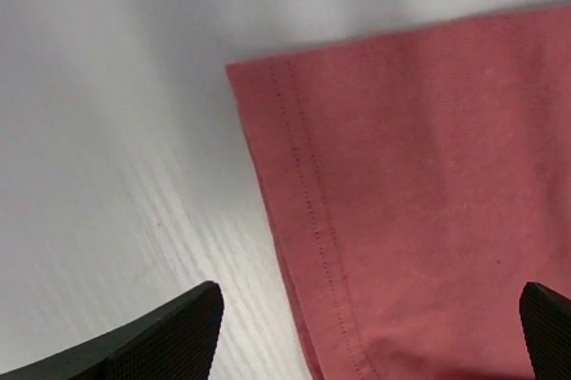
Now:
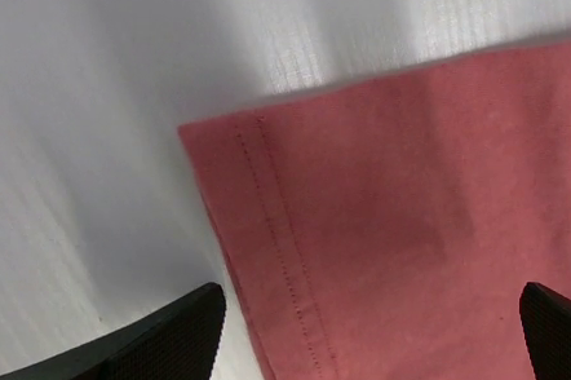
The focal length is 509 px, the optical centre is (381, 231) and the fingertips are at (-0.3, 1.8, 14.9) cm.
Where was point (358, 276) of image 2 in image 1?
[368, 207]
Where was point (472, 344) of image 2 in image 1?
[471, 283]
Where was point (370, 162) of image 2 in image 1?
[380, 107]
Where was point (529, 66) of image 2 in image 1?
[520, 29]
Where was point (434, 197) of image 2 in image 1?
[436, 142]
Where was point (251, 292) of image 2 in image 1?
[277, 211]
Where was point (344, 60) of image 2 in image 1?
[358, 15]
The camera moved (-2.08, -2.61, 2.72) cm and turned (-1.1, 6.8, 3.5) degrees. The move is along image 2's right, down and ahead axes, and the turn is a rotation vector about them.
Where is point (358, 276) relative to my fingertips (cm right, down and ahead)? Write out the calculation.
Match in image 1: (368, 207)
Lens distortion: small
Corrected for the turn = (368, 207) rotated by (1.1, -6.8, -3.5) degrees = (305, 200)
Parallax in y = 200 − 276 = -76 px
Pixels from centre = 200 − 231 = -31 px
Depth = (focal length × move down − pixels from centre × move ahead) / parallax = (509 × (-2.61) − (-31) × 2.72) / (-76) = (-1328.49 − (-84.32)) / (-76) = -1244.17 / (-76) = 16.4 cm
Right of the camera = (x − centre x) × depth / focal length = (358 − 381) × 16.4 / 509 = -0.7 cm
Down from the camera = (y − centre y) × depth / focal length = (276 − 231) × 16.4 / 509 = 1.4 cm
From the fingertips = (right, down, depth) − fingertips = (-0.7, 1.4, 16.4) − (-0.3, 1.8, 14.9) = (-0.4, -0.4, 1.5) cm
If I closed now, would that point be between the fingertips? maybe
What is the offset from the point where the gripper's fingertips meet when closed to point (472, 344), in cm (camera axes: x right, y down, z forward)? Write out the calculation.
Match in image 1: (471, 283)
Lens distortion: small
Corrected for the turn = (471, 283) rotated by (1.1, -6.8, -3.5) degrees = (412, 269)
Parallax in y = 269 − 344 = -75 px
Pixels from centre = 269 − 231 = 38 px
Depth = (focal length × move down − pixels from centre × move ahead) / parallax = (509 × (-2.61) − 38 × 2.72) / (-75) = (-1328.49 − 103.36) / (-75) = -1431.85 / (-75) = 19.1 cm
Right of the camera = (x − centre x) × depth / focal length = (472 − 381) × 19.1 / 509 = 3.4 cm
Down from the camera = (y − centre y) × depth / focal length = (344 − 231) × 19.1 / 509 = 4.2 cm
From the fingertips = (right, down, depth) − fingertips = (3.4, 4.2, 19.1) − (-0.3, 1.8, 14.9) = (3.7, 2.4, 4.2) cm
If I closed now, would that point be between the fingertips? no
